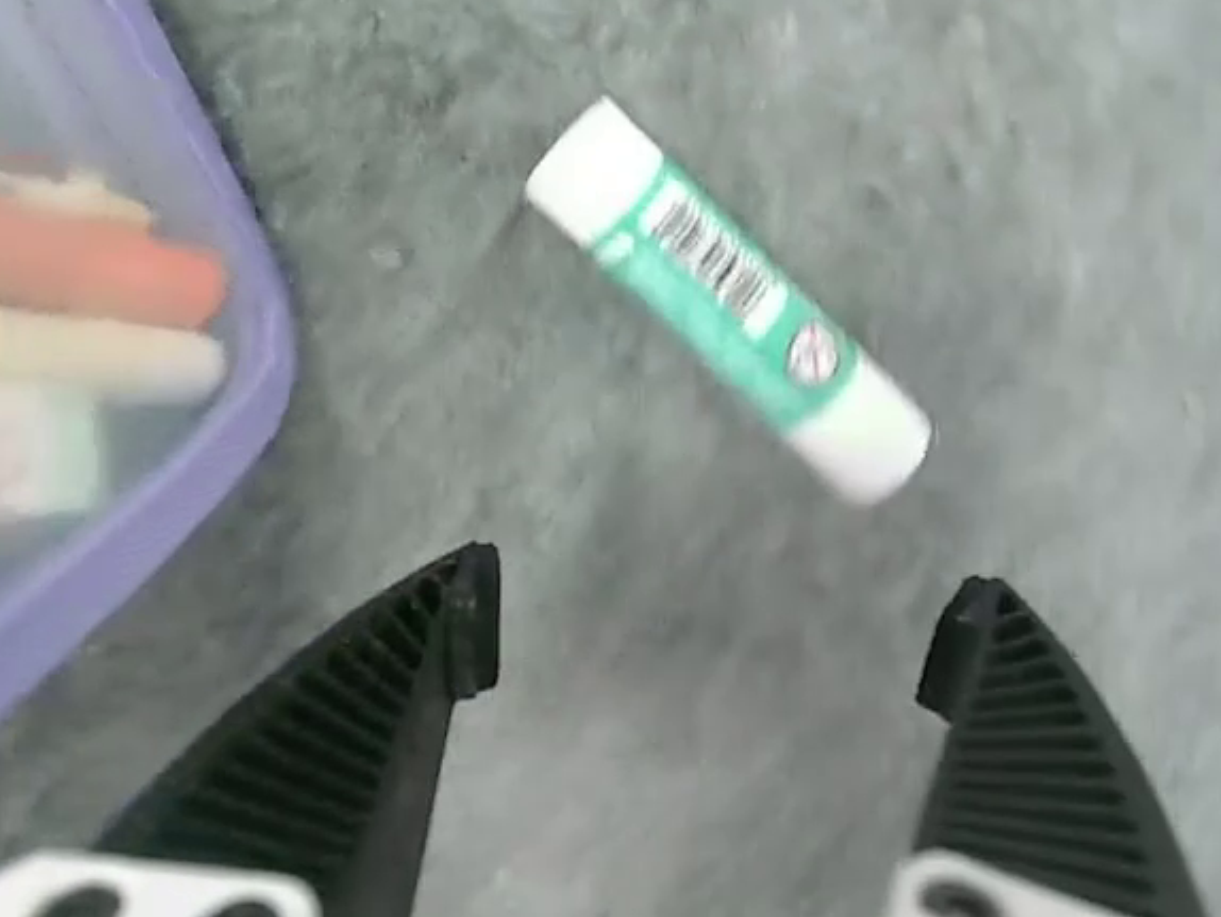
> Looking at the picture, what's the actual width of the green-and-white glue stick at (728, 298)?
2.0 cm
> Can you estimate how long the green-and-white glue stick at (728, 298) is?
8.4 cm
